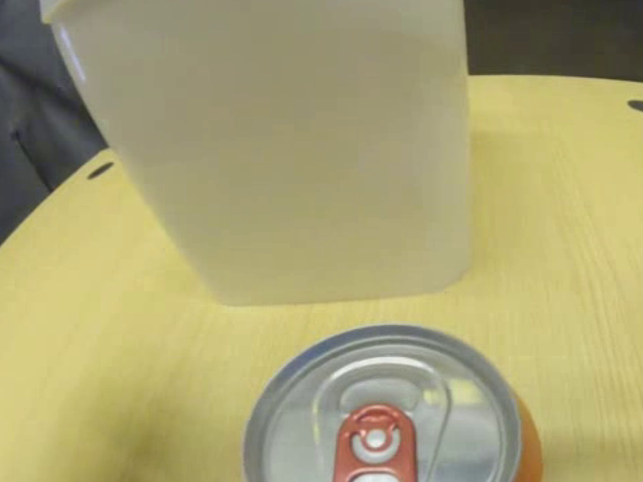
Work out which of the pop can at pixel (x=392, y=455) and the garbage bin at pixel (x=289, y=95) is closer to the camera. the pop can
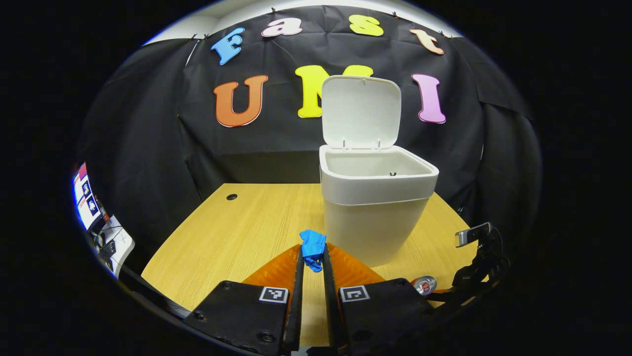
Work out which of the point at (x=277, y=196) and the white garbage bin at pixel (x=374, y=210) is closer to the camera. the white garbage bin at pixel (x=374, y=210)
